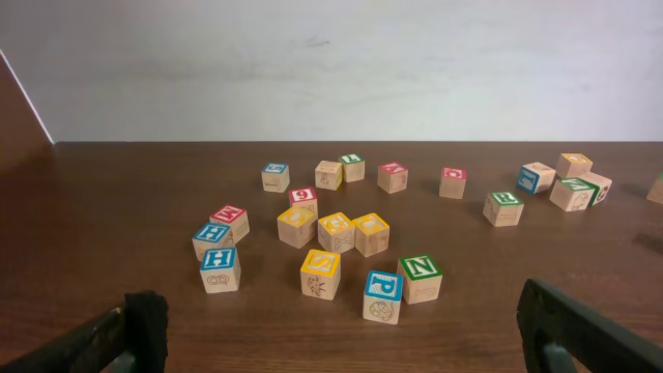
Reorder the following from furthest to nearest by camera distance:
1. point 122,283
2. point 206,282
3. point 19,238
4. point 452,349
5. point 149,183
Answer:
point 149,183
point 19,238
point 122,283
point 206,282
point 452,349

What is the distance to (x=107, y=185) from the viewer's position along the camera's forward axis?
1.628 ft

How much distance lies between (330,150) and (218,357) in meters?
0.397

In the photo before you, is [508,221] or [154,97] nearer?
[508,221]

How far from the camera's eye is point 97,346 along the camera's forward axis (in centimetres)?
6.5

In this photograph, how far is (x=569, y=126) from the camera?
599 mm

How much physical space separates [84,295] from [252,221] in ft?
0.589

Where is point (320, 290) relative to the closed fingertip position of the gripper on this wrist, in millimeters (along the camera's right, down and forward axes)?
(-10, 60, 210)

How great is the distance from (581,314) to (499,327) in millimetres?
247

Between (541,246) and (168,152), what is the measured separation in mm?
583

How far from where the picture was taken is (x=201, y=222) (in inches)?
16.30

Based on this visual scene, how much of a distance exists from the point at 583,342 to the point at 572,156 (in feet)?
1.724

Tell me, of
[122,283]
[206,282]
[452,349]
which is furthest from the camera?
[122,283]

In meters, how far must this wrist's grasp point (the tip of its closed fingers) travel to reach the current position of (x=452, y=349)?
0.215

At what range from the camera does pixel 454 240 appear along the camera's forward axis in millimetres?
379

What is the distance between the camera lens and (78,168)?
21.63 inches

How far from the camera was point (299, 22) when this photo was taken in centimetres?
52.9

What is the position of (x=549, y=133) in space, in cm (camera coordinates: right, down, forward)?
(39.5, -9.8, 60.6)

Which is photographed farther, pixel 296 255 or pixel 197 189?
pixel 197 189

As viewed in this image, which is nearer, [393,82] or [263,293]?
[263,293]

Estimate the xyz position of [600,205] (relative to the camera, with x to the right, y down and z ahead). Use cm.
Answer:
(34.9, 2.4, 43.4)

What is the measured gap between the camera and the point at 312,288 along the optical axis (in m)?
0.307

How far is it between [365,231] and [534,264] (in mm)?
177

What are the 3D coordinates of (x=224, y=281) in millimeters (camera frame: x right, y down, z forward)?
(-100, 87, 309)

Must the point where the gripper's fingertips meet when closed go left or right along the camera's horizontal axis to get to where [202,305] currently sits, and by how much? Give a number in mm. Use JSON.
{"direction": "left", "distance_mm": 117}

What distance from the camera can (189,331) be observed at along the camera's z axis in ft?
0.923

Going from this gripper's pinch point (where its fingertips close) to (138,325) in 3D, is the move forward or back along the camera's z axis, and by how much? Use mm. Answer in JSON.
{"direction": "back", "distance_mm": 18}
